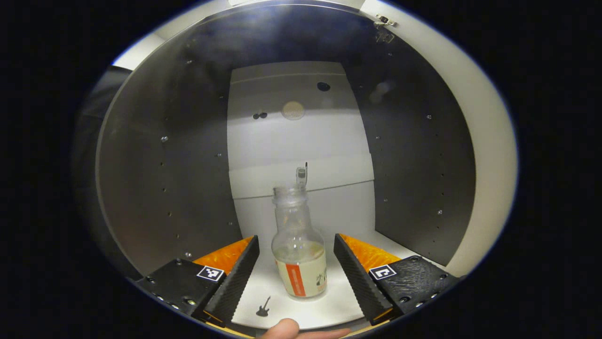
3D dist the point at x=363, y=122 to the point at x=264, y=123:
21.6 centimetres.
measured depth of the point at x=264, y=123:
29.3 centimetres.
depth at the point at x=323, y=157:
29.4 centimetres.
depth reading for the point at x=259, y=72:
30.1 centimetres.
camera depth of the point at x=301, y=136:
29.5 centimetres.
Distance (the point at x=259, y=72, the point at x=274, y=60):
5.6 centimetres.
distance from camera to the point at x=363, y=122:
29.9 centimetres.
